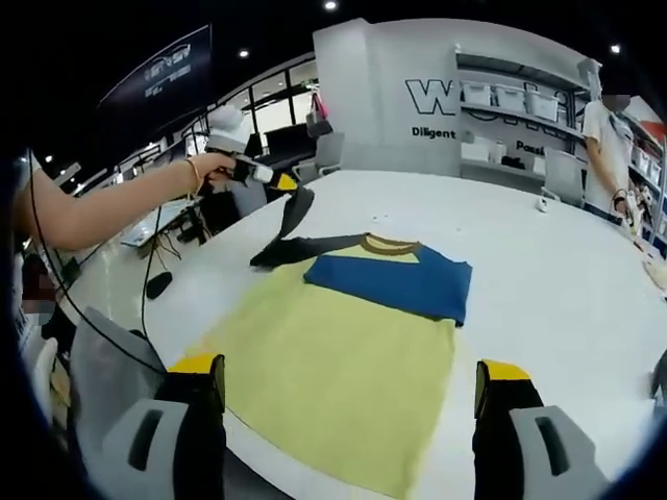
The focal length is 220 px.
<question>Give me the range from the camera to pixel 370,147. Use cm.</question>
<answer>Around 115.6 cm.</answer>
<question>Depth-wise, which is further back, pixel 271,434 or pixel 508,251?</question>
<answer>Pixel 508,251.</answer>
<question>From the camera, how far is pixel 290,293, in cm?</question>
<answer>Around 37.4 cm.</answer>
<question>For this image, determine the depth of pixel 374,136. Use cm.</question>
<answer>Around 229.2 cm.</answer>
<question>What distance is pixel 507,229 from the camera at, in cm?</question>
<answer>Around 47.8 cm.</answer>
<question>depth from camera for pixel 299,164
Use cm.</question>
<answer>Around 234.1 cm.</answer>
